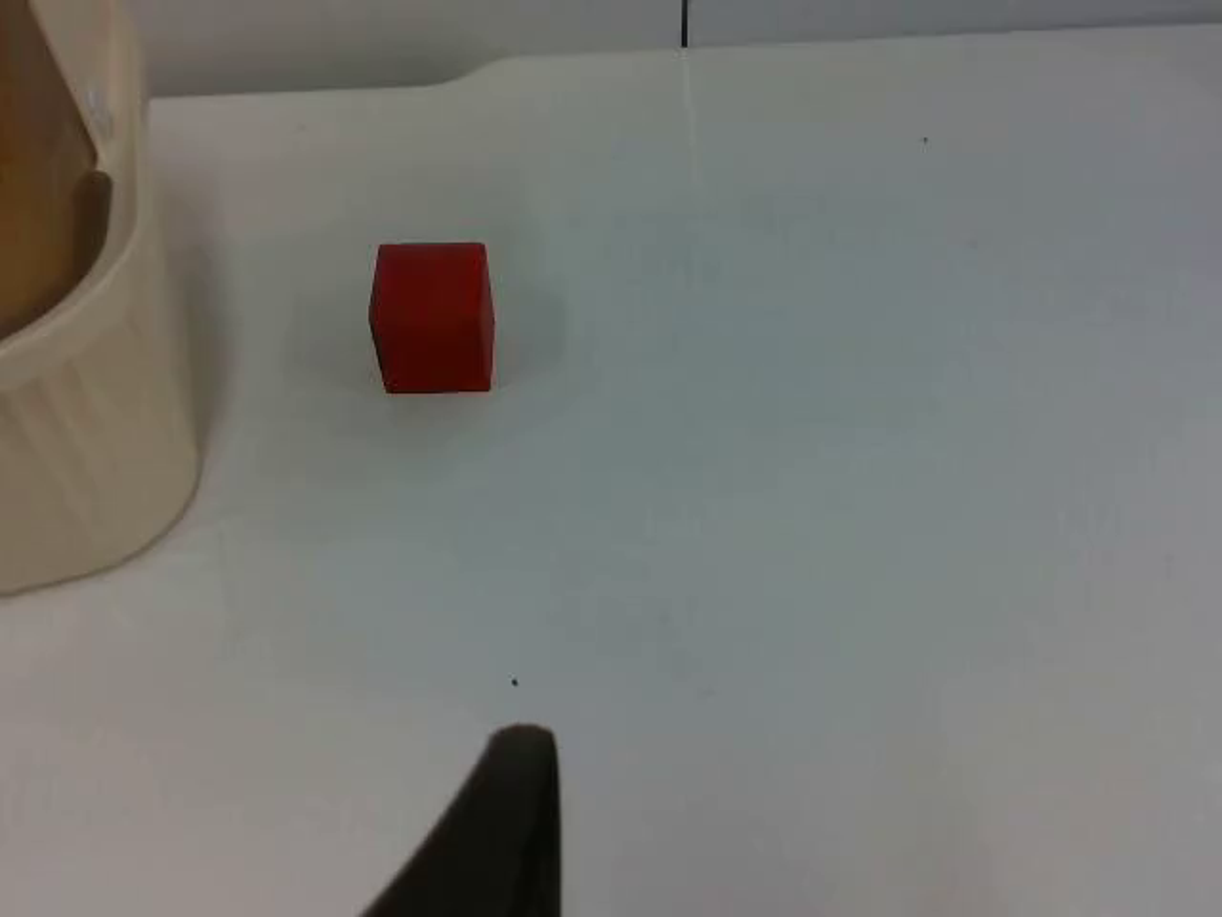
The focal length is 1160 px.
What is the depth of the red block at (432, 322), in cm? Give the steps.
Actual size ≈ 6.3 cm
Edge pixels: (430, 246), (434, 393)
Apparent size = √((434 - 430)² + (393 - 246)²) = 147 px
Distance from the camera = focal length · actual size / apparent size = 1160 · 6.3 / 147 = 49.7 cm
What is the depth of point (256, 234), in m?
0.609
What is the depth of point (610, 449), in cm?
49.6
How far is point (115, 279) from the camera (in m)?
0.363
